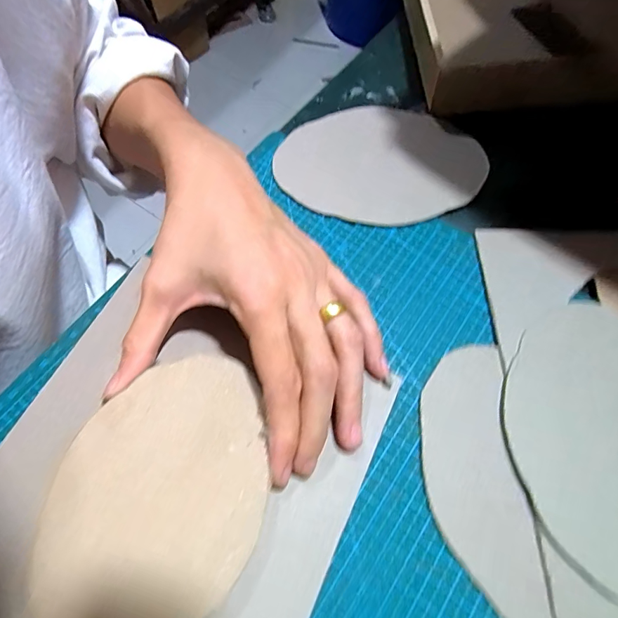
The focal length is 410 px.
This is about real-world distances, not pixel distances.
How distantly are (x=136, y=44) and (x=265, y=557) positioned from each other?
0.347 m

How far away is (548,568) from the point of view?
18.7cm

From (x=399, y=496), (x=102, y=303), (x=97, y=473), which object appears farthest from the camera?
(x=102, y=303)

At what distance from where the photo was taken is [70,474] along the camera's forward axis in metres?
0.177

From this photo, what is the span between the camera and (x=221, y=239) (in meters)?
0.192

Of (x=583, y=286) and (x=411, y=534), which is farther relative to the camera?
(x=583, y=286)

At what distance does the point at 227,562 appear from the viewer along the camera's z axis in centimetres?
16.6

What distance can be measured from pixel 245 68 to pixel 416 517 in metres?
1.628

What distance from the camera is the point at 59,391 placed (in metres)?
0.200

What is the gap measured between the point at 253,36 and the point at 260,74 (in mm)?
150

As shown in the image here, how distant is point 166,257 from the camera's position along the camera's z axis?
7.76 inches

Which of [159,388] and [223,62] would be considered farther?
[223,62]

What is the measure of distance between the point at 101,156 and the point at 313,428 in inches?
10.52

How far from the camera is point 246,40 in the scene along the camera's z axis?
1.462 metres

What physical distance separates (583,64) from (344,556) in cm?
30.5

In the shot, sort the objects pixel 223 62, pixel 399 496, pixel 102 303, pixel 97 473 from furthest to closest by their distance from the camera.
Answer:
1. pixel 223 62
2. pixel 102 303
3. pixel 399 496
4. pixel 97 473

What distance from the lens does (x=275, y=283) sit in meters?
0.184

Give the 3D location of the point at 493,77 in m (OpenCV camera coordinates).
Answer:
(0.120, -0.153, 0.286)

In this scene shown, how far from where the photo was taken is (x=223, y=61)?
1.499 metres

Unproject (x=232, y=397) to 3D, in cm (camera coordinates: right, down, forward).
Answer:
(-3.8, 4.2, 19.5)

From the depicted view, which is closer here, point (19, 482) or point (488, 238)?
point (19, 482)

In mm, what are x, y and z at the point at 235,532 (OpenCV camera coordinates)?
(-31, 92, 171)
